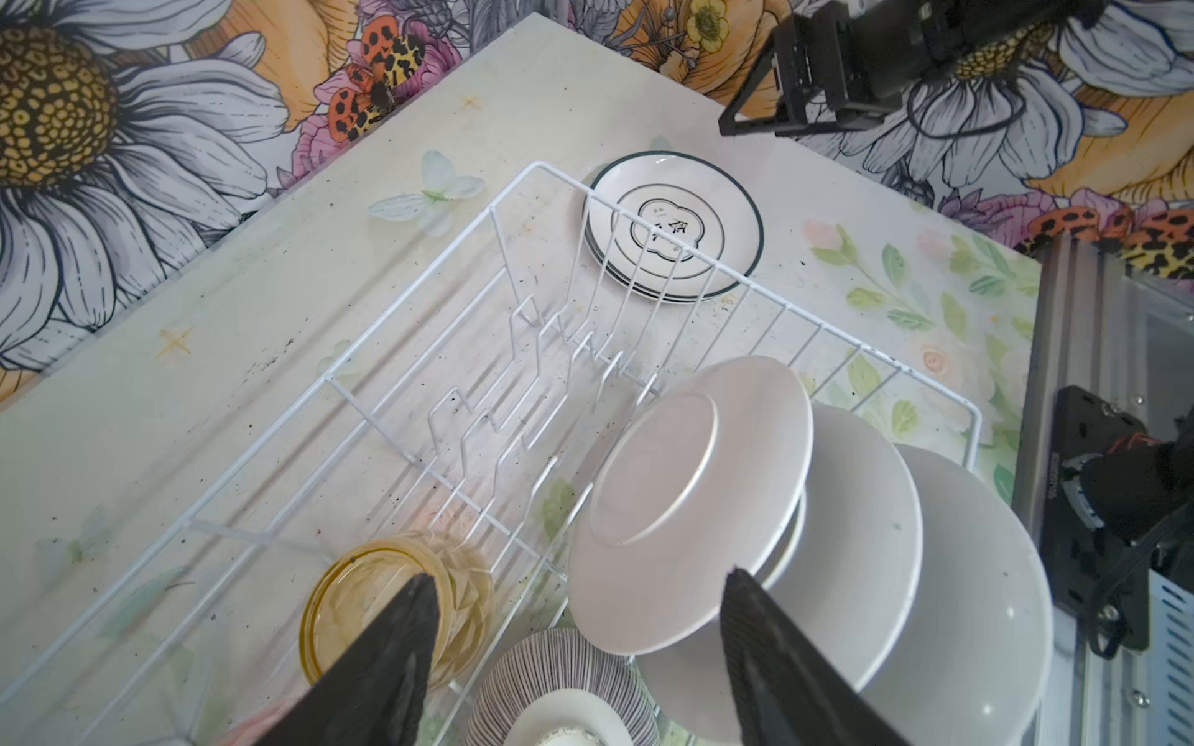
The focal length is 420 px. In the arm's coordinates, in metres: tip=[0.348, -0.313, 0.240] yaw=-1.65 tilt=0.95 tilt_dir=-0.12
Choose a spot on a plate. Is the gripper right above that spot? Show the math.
Plate: at (698, 485)
Going straight down, the gripper lands at: (562, 599)
Gap right in the picture ≈ 0.062 m
Gap up in the picture ≈ 0.043 m
Picture right, in the arm's axes = (cos(yaw), sin(yaw)) = (cos(-1.65), sin(-1.65)) = (-0.079, -0.997)
Picture up, in the arm's axes = (-sin(yaw), cos(yaw)) = (0.997, -0.079)
Move = gap right * picture right + gap up * picture up = 0.062 * (-0.079, -0.997) + 0.043 * (0.997, -0.079) = (0.038, -0.065) m
Goal = tip + move = (0.348, -0.313) + (0.038, -0.065) = (0.386, -0.378) m
Length of the move = sqrt(0.038^2 + (-0.065)^2) = 0.075 m
Lined up (within 0.02 m)? 0.075 >= 0.02, so no
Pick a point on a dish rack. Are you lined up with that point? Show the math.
Dish rack: at (474, 405)
Going straight down, the gripper lands at: (562, 599)
Gap right in the picture ≈ -0.074 m
Gap up in the picture ≈ 0.133 m
Picture right, in the arm's axes = (cos(yaw), sin(yaw)) = (cos(-1.65), sin(-1.65)) = (-0.079, -0.997)
Picture up, in the arm's axes = (-sin(yaw), cos(yaw)) = (0.997, -0.079)
Move = gap right * picture right + gap up * picture up = -0.074 * (-0.079, -0.997) + 0.133 * (0.997, -0.079) = (0.138, 0.063) m
Goal = tip + move = (0.348, -0.313) + (0.138, 0.063) = (0.486, -0.250) m
Length of the move = sqrt(0.138^2 + 0.063^2) = 0.152 m
Lined up (within 0.02 m)? 0.152 >= 0.02, so no
